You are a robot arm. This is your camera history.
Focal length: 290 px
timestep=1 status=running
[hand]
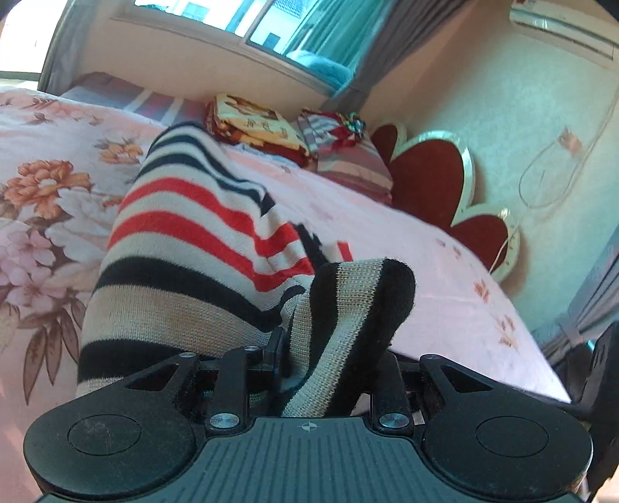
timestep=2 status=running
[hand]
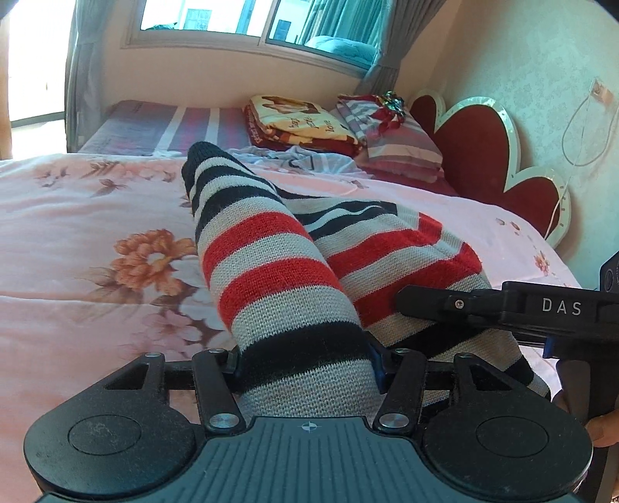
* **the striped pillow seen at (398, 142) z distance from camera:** 1.256 metres
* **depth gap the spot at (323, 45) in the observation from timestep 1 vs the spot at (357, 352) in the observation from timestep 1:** 2.403 metres
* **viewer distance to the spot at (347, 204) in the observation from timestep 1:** 0.524 metres
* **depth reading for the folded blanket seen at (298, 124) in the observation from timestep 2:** 1.215 metres
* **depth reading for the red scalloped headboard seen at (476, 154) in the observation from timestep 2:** 1.326 metres
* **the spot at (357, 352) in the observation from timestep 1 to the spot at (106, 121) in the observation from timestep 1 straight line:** 0.433 metres
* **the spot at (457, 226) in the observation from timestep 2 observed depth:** 0.551 metres
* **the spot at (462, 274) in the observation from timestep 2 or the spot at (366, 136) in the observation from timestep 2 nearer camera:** the spot at (462, 274) in the observation from timestep 2
